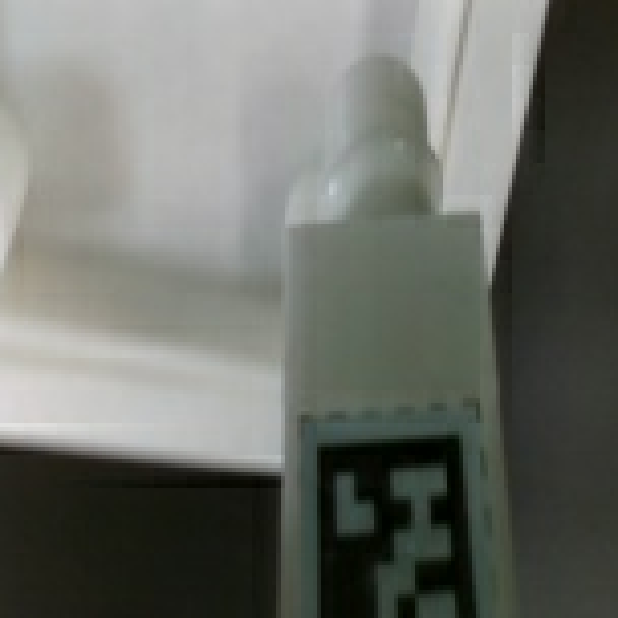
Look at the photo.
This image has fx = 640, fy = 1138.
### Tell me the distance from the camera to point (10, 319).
~21 cm

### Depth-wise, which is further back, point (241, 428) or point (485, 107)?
point (241, 428)

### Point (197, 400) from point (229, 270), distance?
~3 cm

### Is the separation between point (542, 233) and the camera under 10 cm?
no

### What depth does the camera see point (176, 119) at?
~21 cm

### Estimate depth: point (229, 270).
~23 cm

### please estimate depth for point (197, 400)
~22 cm

